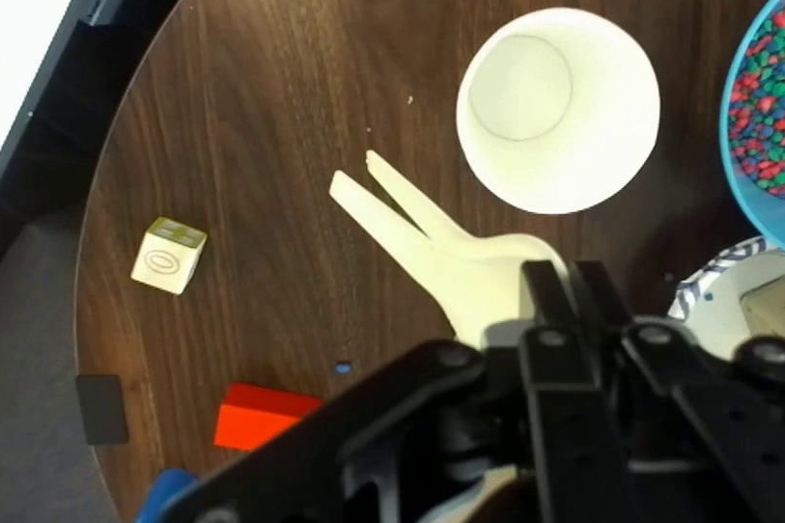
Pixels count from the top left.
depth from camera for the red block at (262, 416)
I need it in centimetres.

44.3

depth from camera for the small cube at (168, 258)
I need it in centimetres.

40.5

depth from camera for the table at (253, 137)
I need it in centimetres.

41.7

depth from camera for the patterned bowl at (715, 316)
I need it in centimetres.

45.8

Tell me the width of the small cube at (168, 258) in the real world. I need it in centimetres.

3.3

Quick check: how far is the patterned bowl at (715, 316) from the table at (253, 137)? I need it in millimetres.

311

